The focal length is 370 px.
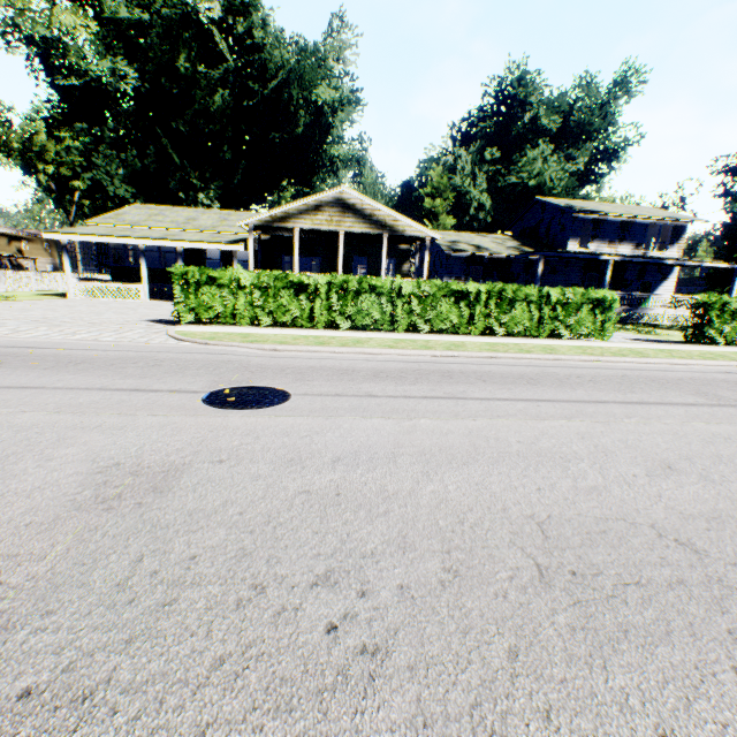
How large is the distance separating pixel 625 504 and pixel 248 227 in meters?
22.5

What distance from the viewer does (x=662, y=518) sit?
267 cm

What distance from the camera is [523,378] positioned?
702 centimetres

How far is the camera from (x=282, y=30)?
144 feet

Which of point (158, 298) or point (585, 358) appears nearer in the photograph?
point (585, 358)

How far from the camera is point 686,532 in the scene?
8.29 feet

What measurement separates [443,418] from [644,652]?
2972mm

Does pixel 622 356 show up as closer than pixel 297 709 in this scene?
No

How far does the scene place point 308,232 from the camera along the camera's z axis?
21.9m

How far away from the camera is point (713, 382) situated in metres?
7.52

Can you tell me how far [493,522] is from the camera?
2.53m

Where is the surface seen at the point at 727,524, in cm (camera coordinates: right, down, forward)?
(257, 112, 264)

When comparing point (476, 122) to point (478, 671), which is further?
point (476, 122)

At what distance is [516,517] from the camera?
2.60 m

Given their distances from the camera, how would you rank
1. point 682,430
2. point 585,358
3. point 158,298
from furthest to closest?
point 158,298
point 585,358
point 682,430

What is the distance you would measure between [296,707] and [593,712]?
112 cm

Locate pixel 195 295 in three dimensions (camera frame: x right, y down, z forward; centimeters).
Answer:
(-538, -227, 1143)

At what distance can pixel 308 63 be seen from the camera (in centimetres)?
4316

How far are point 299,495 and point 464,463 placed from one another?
5.03 feet

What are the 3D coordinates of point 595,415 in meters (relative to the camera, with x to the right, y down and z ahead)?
(3.08, 0.63, 5.00)

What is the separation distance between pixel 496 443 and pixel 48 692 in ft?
11.7

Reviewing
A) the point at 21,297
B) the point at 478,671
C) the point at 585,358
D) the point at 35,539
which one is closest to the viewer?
the point at 478,671

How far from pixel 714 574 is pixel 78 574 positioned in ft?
11.6
